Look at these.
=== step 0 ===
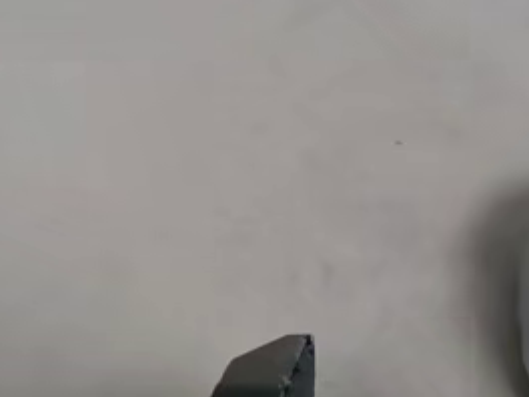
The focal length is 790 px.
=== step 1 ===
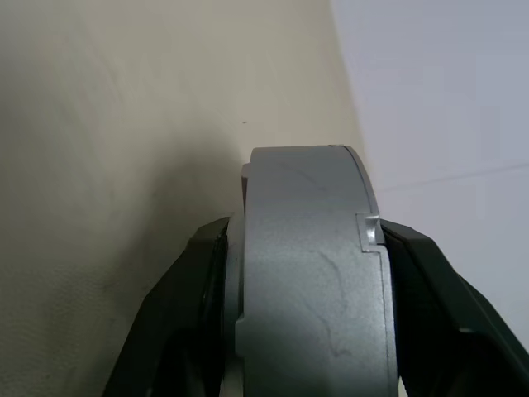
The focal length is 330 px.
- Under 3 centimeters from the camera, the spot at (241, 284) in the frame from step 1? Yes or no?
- no
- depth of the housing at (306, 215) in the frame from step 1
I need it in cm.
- Maybe 6.9 centimeters.
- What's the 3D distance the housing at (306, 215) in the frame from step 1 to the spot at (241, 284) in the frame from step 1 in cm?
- My estimate is 2.0 centimeters.
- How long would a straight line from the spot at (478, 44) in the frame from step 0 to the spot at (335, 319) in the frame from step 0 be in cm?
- Somewhere around 10.9 centimeters.
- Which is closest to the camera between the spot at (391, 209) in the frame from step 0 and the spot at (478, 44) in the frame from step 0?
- Looks like the spot at (391, 209) in the frame from step 0.
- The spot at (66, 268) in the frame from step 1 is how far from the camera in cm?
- The depth is 7.5 centimeters.
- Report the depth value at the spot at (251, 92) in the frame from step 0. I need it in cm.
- That's 19.3 centimeters.
